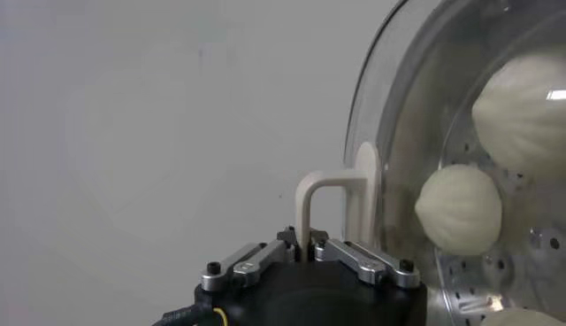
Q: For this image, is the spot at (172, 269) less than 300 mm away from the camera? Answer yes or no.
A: No
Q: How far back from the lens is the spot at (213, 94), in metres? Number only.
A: 0.467
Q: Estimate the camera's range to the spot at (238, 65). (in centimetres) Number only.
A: 46.2
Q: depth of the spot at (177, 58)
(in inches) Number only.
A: 18.1
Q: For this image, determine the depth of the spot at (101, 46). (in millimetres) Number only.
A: 461
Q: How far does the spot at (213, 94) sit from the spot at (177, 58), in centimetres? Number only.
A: 7.9
